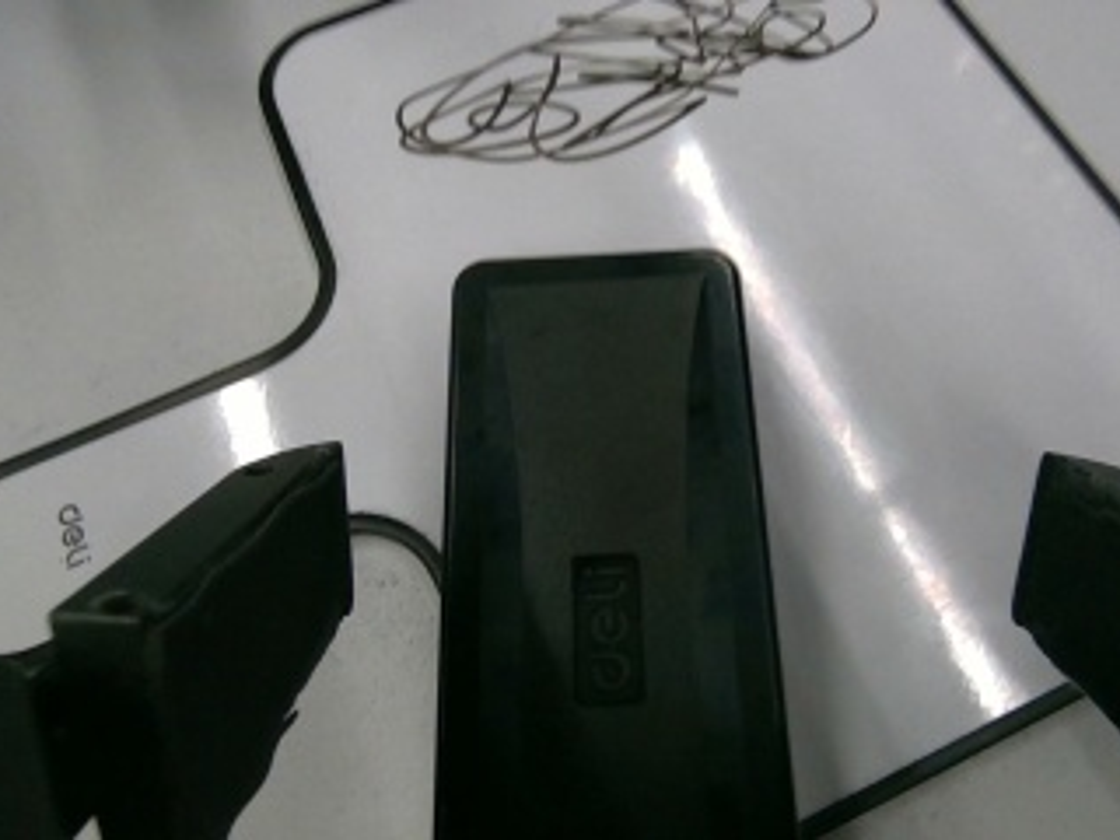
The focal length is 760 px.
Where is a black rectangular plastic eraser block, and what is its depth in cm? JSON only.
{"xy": [614, 708], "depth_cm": 10.6}
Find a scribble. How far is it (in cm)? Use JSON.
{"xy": [575, 96], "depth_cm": 17.7}
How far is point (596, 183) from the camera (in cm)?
16.9
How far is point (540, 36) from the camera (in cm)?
18.4
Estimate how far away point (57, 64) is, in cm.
19.1
